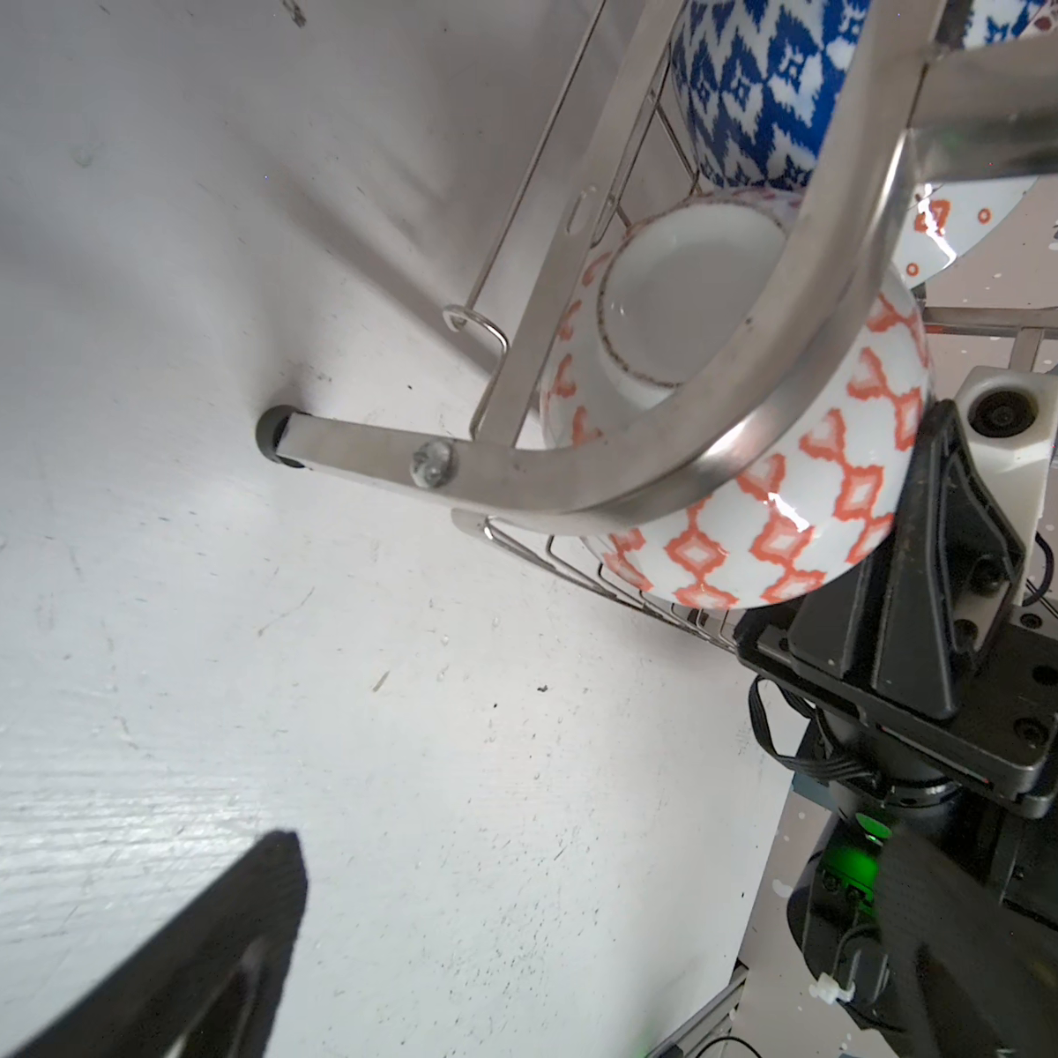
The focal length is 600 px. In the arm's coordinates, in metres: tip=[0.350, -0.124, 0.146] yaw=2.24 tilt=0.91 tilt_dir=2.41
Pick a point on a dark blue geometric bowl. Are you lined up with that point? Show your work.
Dark blue geometric bowl: at (751, 82)
Where the gripper would land, going straight down: (214, 606)
Gap right in the image ≈ 0.119 m
Gap up in the image ≈ 0.129 m
Image right, in the arm's axes = (cos(yaw), sin(yaw)) = (cos(2.24), sin(2.24)) = (-0.620, 0.784)
Image up, in the arm's axes = (-sin(yaw), cos(yaw)) = (-0.784, -0.620)
Move = gap right × image right + gap up × image up = 0.119 × (-0.620, 0.784) + 0.129 × (-0.784, -0.620) = (-0.175, 0.013) m
Goal = tip + move = (0.350, -0.124) + (-0.175, 0.013) = (0.175, -0.111) m
Distance to move = √((-0.175)² + 0.013²) = 0.175 m
Lined up (within 0.02 m)? 0.175 ≥ 0.02, so no
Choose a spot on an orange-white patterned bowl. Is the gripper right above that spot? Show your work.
Orange-white patterned bowl: at (778, 512)
Where the gripper would land, going straight down: (214, 606)
Gap right in the image ≈ 0.073 m
Gap up in the image ≈ 0.034 m
Image right, in the arm's axes = (cos(yaw), sin(yaw)) = (cos(2.24), sin(2.24)) = (-0.620, 0.784)
Image up, in the arm's axes = (-sin(yaw), cos(yaw)) = (-0.784, -0.620)
Move = gap right × image right + gap up × image up = 0.073 × (-0.620, 0.784) + 0.034 × (-0.784, -0.620) = (-0.072, 0.036) m
Goal = tip + move = (0.350, -0.124) + (-0.072, 0.036) = (0.278, -0.088) m
Distance to move = √((-0.072)² + 0.036²) = 0.080 m
Lined up (within 0.02 m)? 0.080 ≥ 0.02, so no
